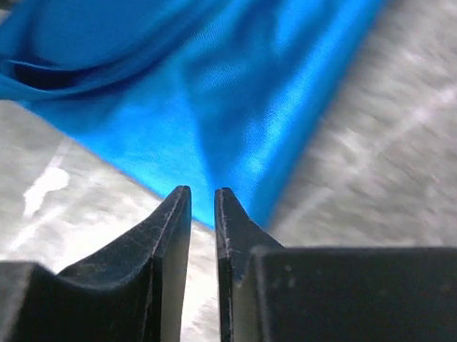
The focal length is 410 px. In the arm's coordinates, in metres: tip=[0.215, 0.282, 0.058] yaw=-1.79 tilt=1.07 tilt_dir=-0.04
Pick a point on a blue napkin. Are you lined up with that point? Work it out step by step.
Blue napkin: pixel (174, 49)
Where the gripper would land, going straight down: (238, 200)
Error right in the image ≈ -0.033 m
Error up in the image ≈ 0.078 m
Image right, in the arm's axes = (cos(yaw), sin(yaw)) = (cos(-1.79), sin(-1.79)) = (-0.217, -0.976)
Image up, in the arm's axes = (-sin(yaw), cos(yaw)) = (0.976, -0.217)
Move = error right × image right + error up × image up = -0.033 × (-0.217, -0.976) + 0.078 × (0.976, -0.217) = (0.083, 0.015) m
Goal = tip + move = (0.215, 0.282) + (0.083, 0.015) = (0.298, 0.297) m
Distance to move = √(0.083² + 0.015²) = 0.084 m
Lined up (within 0.02 m)? 0.084 ≥ 0.02, so no
